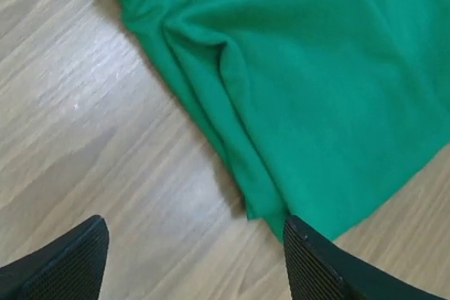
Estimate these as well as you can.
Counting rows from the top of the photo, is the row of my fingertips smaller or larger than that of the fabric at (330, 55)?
Larger.
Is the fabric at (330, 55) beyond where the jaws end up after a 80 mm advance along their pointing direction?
Yes.
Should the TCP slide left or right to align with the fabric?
Right.
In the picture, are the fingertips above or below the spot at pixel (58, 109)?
Below.
